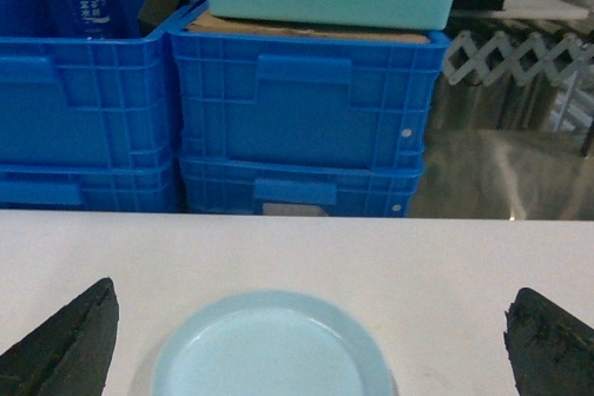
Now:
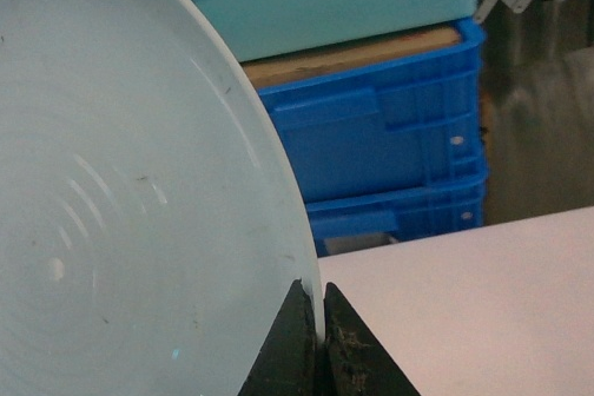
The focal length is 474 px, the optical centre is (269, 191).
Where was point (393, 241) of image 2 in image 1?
[327, 214]
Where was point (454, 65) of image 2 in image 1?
[423, 60]
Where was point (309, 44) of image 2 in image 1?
[299, 16]
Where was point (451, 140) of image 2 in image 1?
[402, 132]
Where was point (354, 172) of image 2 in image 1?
[311, 140]
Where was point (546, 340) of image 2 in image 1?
[453, 305]
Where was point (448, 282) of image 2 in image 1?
[375, 251]
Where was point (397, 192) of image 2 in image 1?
[344, 169]
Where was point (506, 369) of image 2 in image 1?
[418, 322]
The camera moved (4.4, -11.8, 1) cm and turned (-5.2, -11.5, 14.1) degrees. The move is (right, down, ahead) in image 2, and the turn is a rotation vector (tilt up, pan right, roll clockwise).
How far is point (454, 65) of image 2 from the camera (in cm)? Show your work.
Match in image 1: (423, 60)
Lens distortion: small
Corrected for the turn = (423, 60) rotated by (5.2, 11.5, -14.1) degrees = (495, -52)
Shift in y = -52 − 65 = -117 px
Pixels from centre = -52 − 191 = -243 px
Depth = (focal length × move down − pixels from centre × move ahead) ÷ shift = (474 × (-11.8) − (-243) × 1) ÷ (-117) = (-5593.2 − (-243)) ÷ (-117) = -5350.2 ÷ (-117) = 45.7 cm
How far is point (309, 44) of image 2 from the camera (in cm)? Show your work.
Match in image 1: (299, 16)
Lens distortion: small
Corrected for the turn = (299, 16) rotated by (5.2, 11.5, -14.1) degrees = (347, -54)
Shift in y = -54 − 44 = -98 px
Pixels from centre = -54 − 191 = -245 px
Depth = (focal length × move down − pixels from centre × move ahead) ÷ shift = (474 × (-11.8) − (-245) × 1) ÷ (-98) = (-5593.2 − (-245)) ÷ (-98) = -5348.2 ÷ (-98) = 54.6 cm
